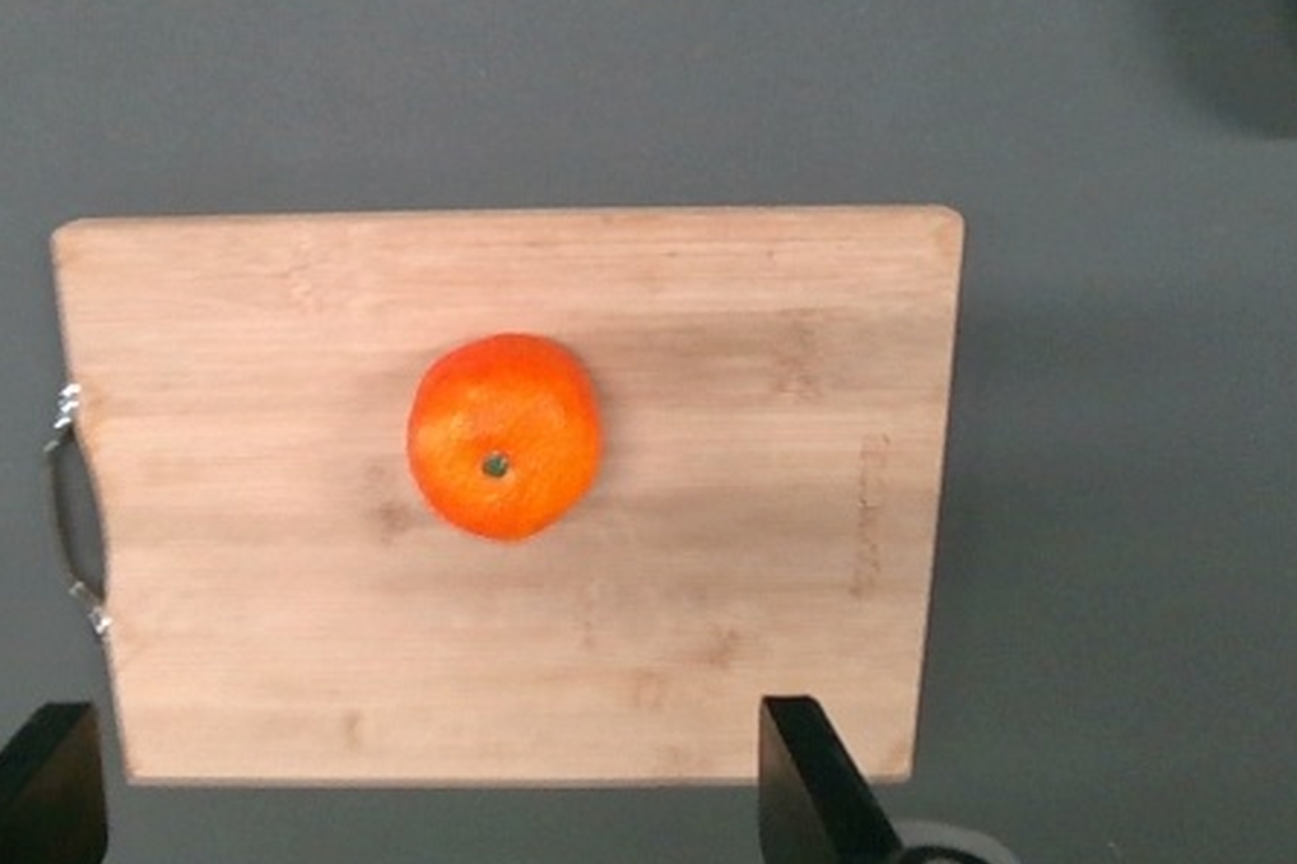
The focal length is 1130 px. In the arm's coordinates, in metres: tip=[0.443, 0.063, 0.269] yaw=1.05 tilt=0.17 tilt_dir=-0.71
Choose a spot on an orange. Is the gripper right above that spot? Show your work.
Orange: at (507, 420)
Going straight down, the gripper lands at: (496, 365)
Gap right in the image ≈ 0.004 m
Gap up in the image ≈ -0.015 m
Image right, in the arm's axes = (cos(yaw), sin(yaw)) = (cos(1.05), sin(1.05)) = (0.498, 0.867)
Image up, in the arm's axes = (-sin(yaw), cos(yaw)) = (-0.867, 0.498)
Move = gap right × image right + gap up × image up = 0.004 × (0.498, 0.867) + (-0.015) × (-0.867, 0.498) = (0.015, -0.004) m
Goal = tip + move = (0.443, 0.063) + (0.015, -0.004) = (0.458, 0.059) m
Distance to move = √(0.015² + (-0.004)²) = 0.016 m
Lined up (within 0.02 m)? 0.016 < 0.02, so yes
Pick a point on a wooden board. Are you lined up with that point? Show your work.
Wooden board: at (306, 626)
Going straight down, the gripper lands at: (496, 365)
Gap right in the image ≈ -0.081 m
Gap up in the image ≈ -0.122 m
Image right, in the arm's axes = (cos(yaw), sin(yaw)) = (cos(1.05), sin(1.05)) = (0.498, 0.867)
Image up, in the arm's axes = (-sin(yaw), cos(yaw)) = (-0.867, 0.498)
Move = gap right × image right + gap up × image up = -0.081 × (0.498, 0.867) + (-0.122) × (-0.867, 0.498) = (0.065, -0.131) m
Goal = tip + move = (0.443, 0.063) + (0.065, -0.131) = (0.508, -0.068) m
Distance to move = √(0.065² + (-0.131)²) = 0.146 m
Lined up (within 0.02 m)? 0.146 ≥ 0.02, so no
